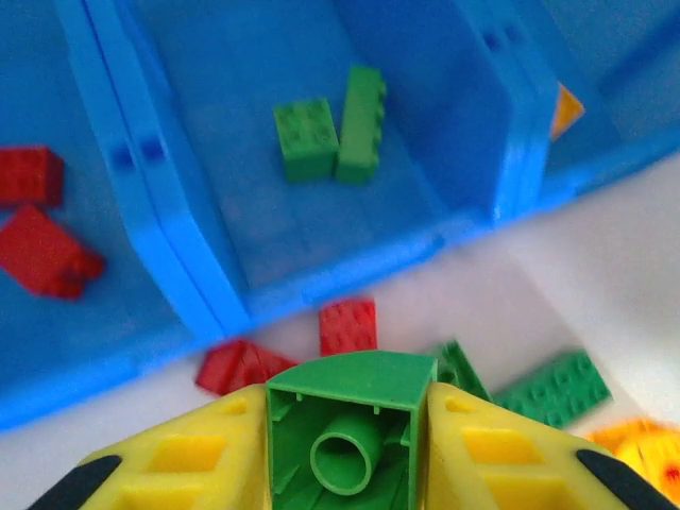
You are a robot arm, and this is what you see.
If I tell someone standing where the camera is to look right of the red lego at 40,255 to find the red studded plastic brick at 347,321, is that correct advice?

yes

One person says the red lego at 40,255 is left of the red studded plastic brick at 347,321 in the camera view; another says right. Which word did the correct person use: right or left?

left

